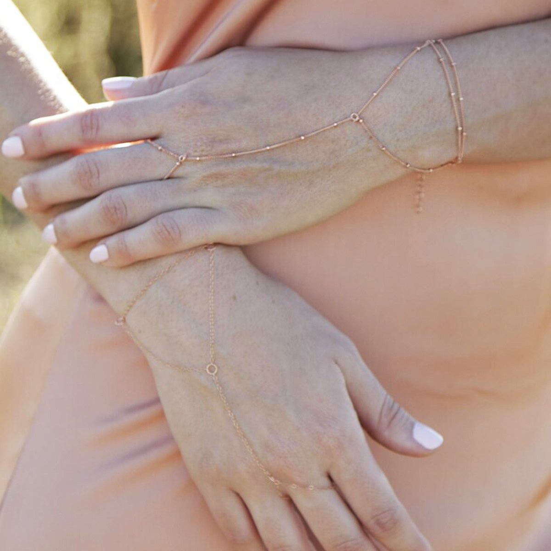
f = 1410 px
how far apart the finger ring chain @ [361, 122] and the spot at pixel [175, 201]
In cm, please. Reply in plain English.

Measured in 3D, the distance from the finger ring chain @ [361, 122] to the spot at pixel [175, 201] is 8.7 centimeters.

how far apart the spot at pixel [316, 383] and the spot at pixel [51, 188]
In cm, please. Reply in plain English.

Measured in 3D, the distance from the spot at pixel [316, 383] to the spot at pixel [51, 188] is 14.0 centimeters.

depth from camera for the spot at pixel [175, 201]
In cm, please. Reply in plain English.

The distance from the camera to the spot at pixel [175, 201] is 60.0 centimeters.

Estimate depth: the finger ring chain @ [361, 122]. In cm, please. Reply in plain English.

The depth at the finger ring chain @ [361, 122] is 60.8 centimeters.

